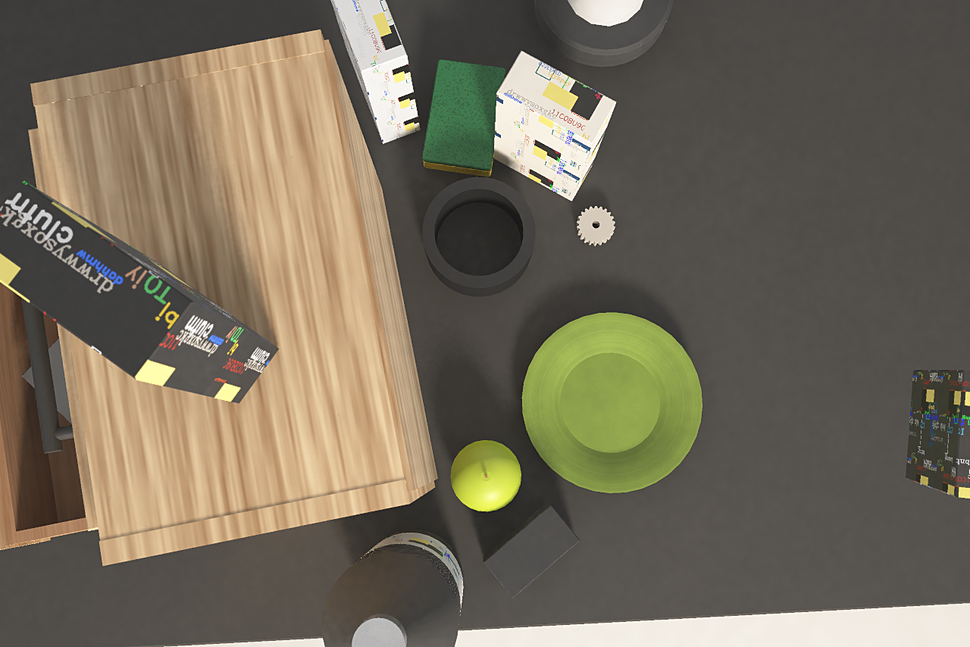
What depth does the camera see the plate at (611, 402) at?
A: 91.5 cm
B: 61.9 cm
A
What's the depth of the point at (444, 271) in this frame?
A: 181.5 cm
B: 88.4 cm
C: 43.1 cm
B
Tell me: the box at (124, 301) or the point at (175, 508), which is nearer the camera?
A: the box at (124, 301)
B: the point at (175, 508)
A
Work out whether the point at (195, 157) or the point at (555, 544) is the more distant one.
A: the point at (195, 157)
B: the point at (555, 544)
B
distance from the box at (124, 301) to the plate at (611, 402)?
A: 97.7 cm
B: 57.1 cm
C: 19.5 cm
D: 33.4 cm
B
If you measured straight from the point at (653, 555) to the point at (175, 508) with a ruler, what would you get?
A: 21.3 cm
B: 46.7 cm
B
